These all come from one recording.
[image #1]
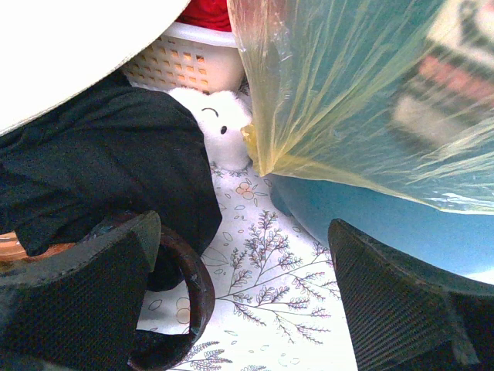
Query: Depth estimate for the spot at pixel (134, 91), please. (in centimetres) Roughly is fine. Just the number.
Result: 19
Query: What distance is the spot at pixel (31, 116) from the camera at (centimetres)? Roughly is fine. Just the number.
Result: 16
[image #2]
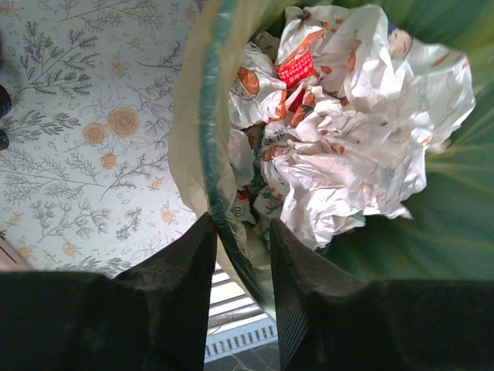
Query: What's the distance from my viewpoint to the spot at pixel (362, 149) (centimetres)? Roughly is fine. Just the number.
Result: 23
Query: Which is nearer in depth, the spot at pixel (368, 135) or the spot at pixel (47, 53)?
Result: spot at pixel (368, 135)
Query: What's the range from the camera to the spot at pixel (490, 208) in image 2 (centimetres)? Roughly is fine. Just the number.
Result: 24
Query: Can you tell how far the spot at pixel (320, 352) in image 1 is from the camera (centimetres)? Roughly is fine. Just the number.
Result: 19
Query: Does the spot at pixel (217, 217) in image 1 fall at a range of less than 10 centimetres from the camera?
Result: no
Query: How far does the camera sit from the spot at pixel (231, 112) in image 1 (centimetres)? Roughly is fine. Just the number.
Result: 24
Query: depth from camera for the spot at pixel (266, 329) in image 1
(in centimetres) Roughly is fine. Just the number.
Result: 20
